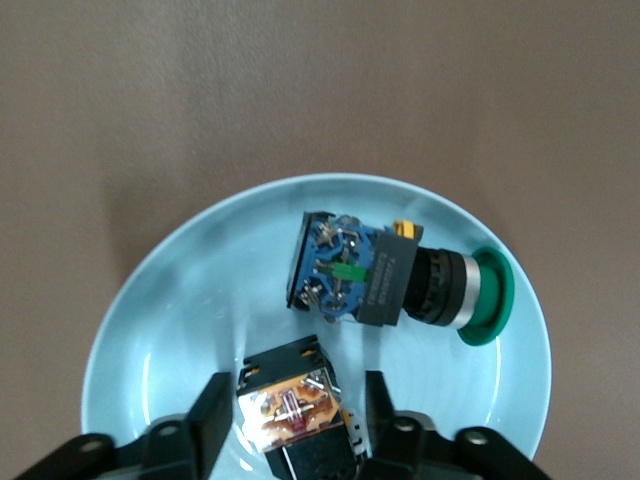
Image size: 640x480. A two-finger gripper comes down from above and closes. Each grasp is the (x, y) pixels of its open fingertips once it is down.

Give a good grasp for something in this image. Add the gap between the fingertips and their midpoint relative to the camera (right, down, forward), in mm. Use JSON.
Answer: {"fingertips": [[337, 331], [354, 144]], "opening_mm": 74, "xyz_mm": [9, -1, 151]}

